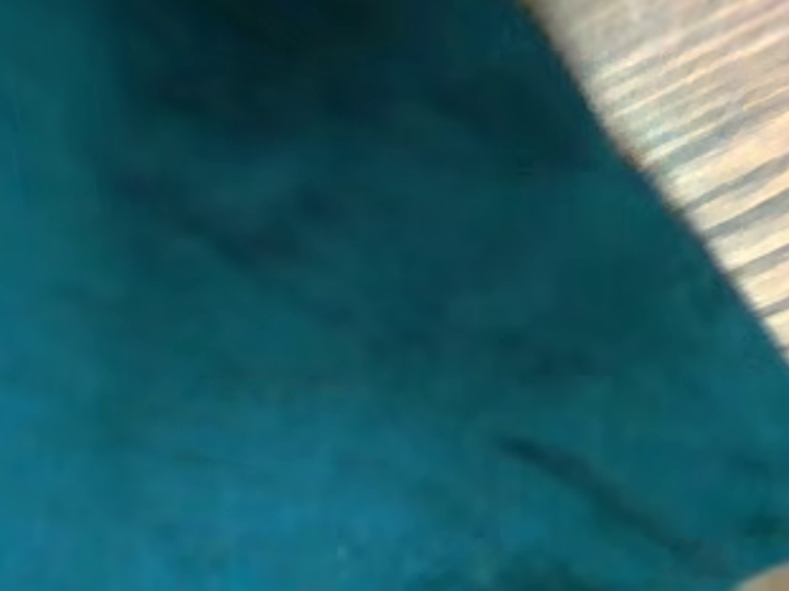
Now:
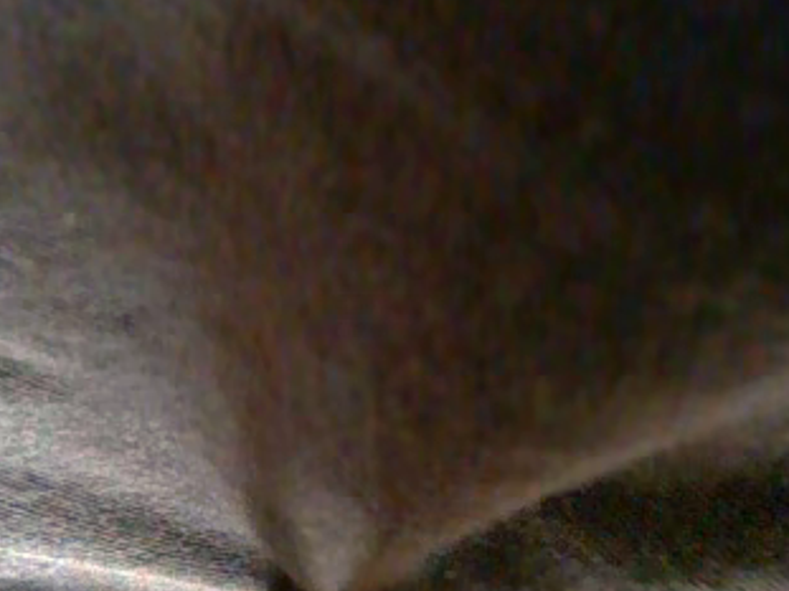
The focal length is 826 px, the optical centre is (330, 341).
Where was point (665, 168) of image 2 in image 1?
out of view
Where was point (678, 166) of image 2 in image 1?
out of view
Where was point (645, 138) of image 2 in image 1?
out of view
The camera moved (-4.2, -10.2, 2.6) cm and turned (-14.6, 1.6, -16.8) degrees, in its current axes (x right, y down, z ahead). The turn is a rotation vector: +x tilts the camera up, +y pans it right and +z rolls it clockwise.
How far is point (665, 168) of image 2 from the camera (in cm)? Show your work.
In image 1: out of view, so can't triangulate
Estimated depth ≈ 4.9 cm
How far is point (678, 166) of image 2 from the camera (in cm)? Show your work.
In image 1: out of view, so can't triangulate
Estimated depth ≈ 4.9 cm
